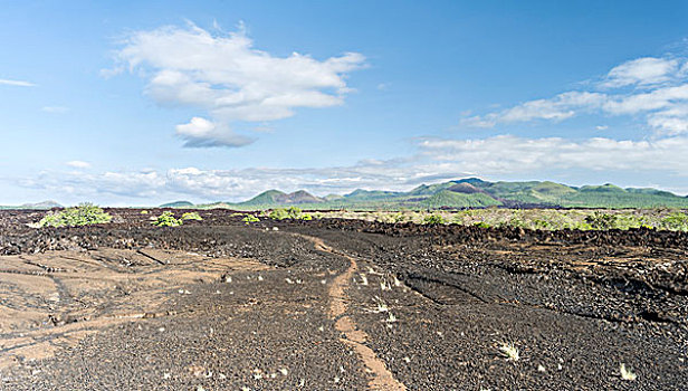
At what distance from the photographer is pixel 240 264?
835 inches

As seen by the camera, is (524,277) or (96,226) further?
(96,226)

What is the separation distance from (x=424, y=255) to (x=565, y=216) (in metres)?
27.5

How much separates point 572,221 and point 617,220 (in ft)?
11.7

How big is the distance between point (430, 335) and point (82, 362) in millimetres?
6938

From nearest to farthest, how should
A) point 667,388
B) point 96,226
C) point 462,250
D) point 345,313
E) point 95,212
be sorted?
point 667,388 → point 345,313 → point 462,250 → point 96,226 → point 95,212

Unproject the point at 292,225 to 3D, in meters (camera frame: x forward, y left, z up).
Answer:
(41.69, 5.03, -2.87)

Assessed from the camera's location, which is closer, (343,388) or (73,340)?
(343,388)

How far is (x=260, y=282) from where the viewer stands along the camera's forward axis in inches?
634

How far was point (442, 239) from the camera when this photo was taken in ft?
86.3

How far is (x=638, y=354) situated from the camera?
8.13m

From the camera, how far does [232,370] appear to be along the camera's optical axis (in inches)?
302

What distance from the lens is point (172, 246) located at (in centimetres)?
2511

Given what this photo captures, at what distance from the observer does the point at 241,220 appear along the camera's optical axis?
48188 millimetres

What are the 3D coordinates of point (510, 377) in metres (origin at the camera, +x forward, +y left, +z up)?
(7.18, -2.79, -3.03)

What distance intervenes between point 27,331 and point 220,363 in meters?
5.60

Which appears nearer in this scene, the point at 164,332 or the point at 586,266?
the point at 164,332

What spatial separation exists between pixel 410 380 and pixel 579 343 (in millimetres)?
3982

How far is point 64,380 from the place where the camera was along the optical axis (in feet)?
24.0

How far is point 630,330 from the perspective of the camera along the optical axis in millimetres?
9703

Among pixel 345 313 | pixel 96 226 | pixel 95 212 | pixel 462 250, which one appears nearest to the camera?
pixel 345 313

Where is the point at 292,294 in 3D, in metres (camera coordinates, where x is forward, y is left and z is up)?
(13.91, 1.68, -3.19)

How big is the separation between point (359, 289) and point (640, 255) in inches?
460
